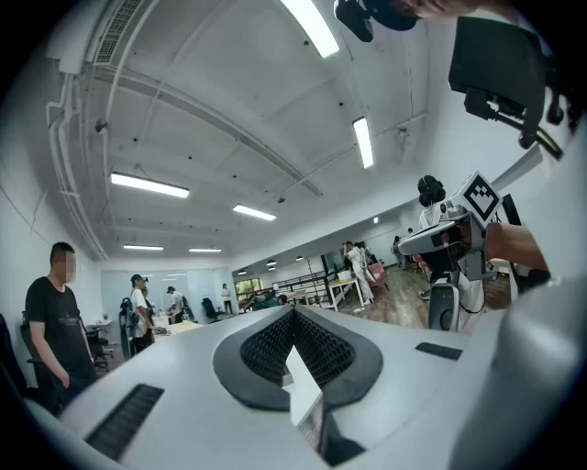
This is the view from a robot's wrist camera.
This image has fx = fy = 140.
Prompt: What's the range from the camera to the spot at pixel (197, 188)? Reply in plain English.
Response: Approximately 2.85 meters.

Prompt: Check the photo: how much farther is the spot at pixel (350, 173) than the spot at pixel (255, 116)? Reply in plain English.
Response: The gap is 1.88 meters.

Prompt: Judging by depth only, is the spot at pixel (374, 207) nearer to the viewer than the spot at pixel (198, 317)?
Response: Yes

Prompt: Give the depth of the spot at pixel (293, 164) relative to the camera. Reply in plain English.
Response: It's 2.79 meters away.

